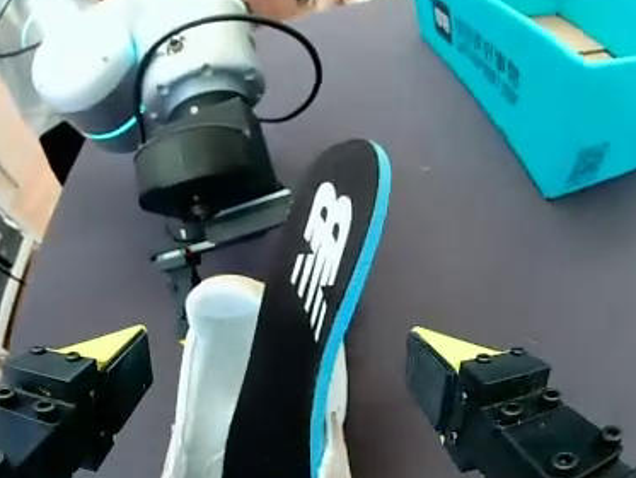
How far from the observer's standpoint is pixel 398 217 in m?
0.318

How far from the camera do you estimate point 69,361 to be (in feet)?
0.228

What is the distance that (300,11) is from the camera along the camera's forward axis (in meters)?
2.485

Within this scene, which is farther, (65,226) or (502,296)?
(65,226)

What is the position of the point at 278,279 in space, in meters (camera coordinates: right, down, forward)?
(-0.017, 0.018, 0.160)

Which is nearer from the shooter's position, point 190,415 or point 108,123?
point 190,415

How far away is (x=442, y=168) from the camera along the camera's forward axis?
33.6cm

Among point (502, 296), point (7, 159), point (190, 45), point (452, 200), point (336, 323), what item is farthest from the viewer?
point (7, 159)

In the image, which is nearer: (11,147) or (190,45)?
(190,45)

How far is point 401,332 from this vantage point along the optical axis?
0.259 m

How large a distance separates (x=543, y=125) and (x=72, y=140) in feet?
3.079

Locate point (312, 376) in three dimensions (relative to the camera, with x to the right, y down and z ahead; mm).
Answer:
(-1, 50, 124)

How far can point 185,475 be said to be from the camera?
5.90 inches

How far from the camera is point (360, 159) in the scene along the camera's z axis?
0.132 metres

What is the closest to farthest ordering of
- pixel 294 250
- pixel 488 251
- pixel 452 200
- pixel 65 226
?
1. pixel 294 250
2. pixel 488 251
3. pixel 452 200
4. pixel 65 226

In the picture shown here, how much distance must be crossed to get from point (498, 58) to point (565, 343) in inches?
10.21

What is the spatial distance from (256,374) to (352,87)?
40.3 cm

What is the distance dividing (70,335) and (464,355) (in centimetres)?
39.9

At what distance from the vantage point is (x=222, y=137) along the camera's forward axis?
6.79 inches

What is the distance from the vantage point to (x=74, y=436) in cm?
5.6

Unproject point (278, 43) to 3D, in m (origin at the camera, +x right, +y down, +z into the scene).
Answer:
(-0.067, -0.362, 0.596)

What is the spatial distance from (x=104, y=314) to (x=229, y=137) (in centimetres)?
27.6

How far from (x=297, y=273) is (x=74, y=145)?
34.02 inches
